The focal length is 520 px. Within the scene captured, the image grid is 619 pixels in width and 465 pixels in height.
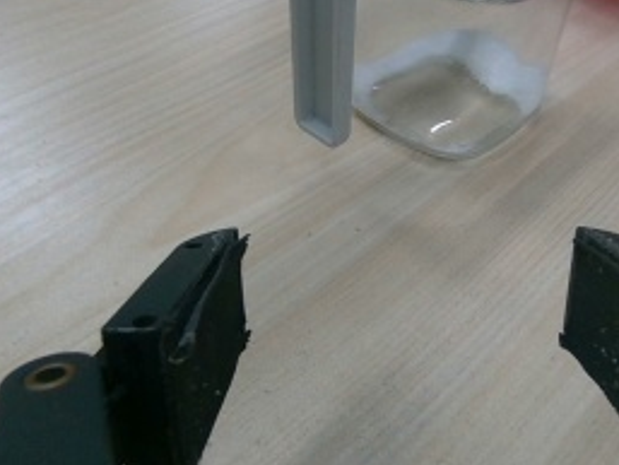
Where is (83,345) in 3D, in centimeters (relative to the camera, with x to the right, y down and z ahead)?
(-6.4, 3.2, 15.6)

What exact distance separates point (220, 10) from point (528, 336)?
0.811 ft

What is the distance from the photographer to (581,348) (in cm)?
9.1

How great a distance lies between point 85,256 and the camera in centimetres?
18.2

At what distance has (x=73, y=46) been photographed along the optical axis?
281 mm

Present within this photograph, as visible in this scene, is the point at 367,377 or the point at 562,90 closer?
the point at 367,377

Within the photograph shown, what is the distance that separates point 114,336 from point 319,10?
4.41 inches

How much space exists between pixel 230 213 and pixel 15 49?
0.177m

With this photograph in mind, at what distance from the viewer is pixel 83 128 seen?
232 millimetres

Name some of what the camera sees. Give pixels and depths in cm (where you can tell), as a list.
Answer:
- grey lid (323, 37): 15.1 cm
- jar (463, 49)

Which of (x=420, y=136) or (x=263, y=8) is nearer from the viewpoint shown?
(x=420, y=136)

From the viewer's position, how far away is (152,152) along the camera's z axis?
0.218 metres

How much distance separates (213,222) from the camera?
189 mm

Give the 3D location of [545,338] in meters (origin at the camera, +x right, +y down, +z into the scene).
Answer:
(0.069, 0.031, 0.147)

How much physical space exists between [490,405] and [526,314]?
0.108ft

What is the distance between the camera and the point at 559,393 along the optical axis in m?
0.136

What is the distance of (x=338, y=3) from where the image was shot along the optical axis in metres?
0.140

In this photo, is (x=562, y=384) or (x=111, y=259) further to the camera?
(x=111, y=259)
